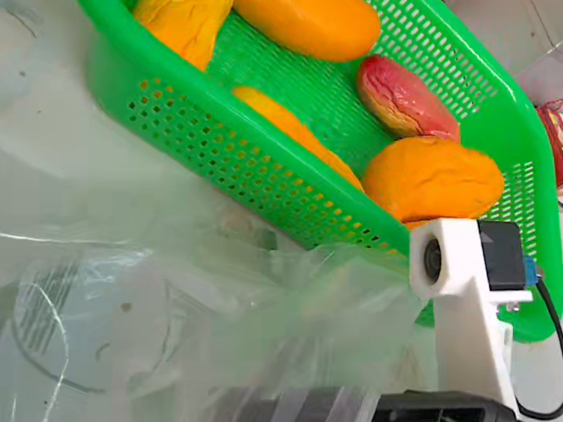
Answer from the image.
What's the camera depth reading for pixel (x=457, y=3)? Measure in inches.
~25.0 in
What's the depth of pixel (x=285, y=68) in this frame? Measure in inches.
~17.2 in
How far is pixel (x=419, y=236) from where the picture was taken? Measure in inches.
~9.6 in
how far pixel (x=285, y=68) from pixel (x=136, y=272)
Measure in inches.
~8.0 in
Compared with pixel (x=136, y=272), is pixel (x=186, y=73) closer to the camera? Return a boolean.
True
